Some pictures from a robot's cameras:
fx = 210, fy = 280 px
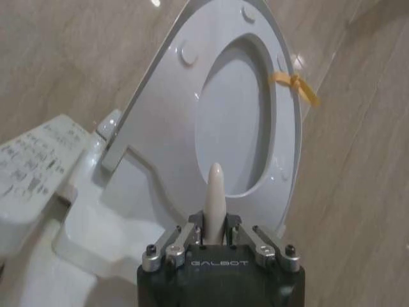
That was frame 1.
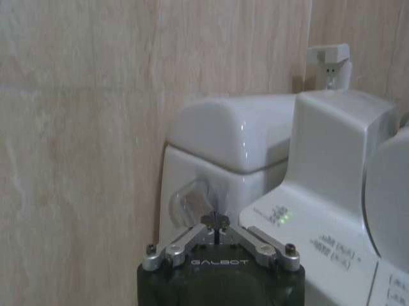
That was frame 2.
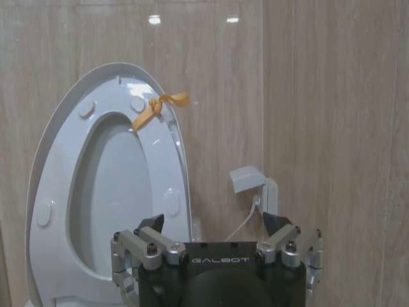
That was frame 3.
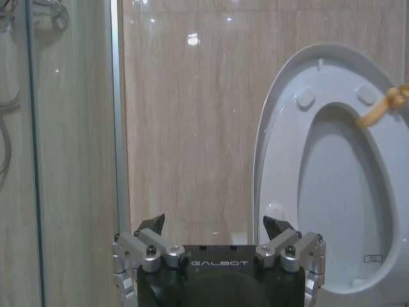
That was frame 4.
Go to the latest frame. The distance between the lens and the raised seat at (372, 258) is 47.3 centimeters.
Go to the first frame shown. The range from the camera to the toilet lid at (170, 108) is 35.0 centimeters.
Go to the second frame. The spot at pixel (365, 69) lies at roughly 66.9 centimeters from the camera.
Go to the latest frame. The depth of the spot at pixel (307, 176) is 51.7 centimeters.
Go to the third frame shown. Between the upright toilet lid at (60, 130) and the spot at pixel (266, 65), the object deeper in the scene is the spot at pixel (266, 65).
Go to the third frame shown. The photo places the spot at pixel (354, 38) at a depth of 33.9 centimeters.
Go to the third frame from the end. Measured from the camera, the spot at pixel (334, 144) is 20.1 centimeters away.
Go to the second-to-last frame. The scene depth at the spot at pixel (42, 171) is 50.8 centimeters.
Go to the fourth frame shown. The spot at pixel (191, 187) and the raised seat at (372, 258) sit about 53.4 centimeters from each other.
